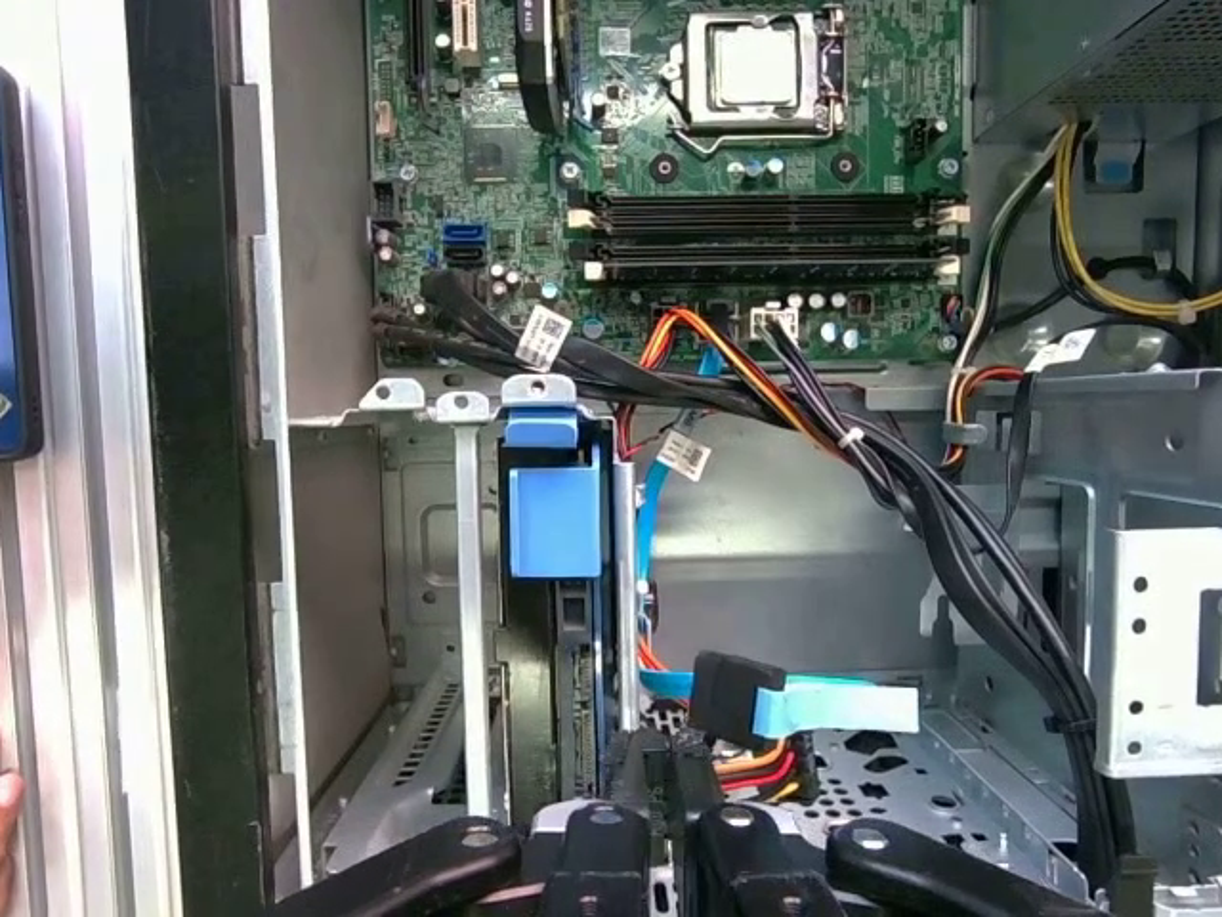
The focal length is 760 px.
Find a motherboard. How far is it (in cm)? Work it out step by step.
Position in the image: (613, 161)
Endpoints: (373, 181), (961, 181)
Apparent span = 961 − 373 = 588 px
Physical span ≈ 24.1 cm
Depth = focal length × physical span / apparent span = 760 × 24.1 / 588 = 31.1 cm
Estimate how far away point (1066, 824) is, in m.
0.232
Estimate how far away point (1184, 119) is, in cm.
30.1
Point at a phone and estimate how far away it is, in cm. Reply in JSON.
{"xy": [20, 319], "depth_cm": 31.7}
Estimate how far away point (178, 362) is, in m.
0.157
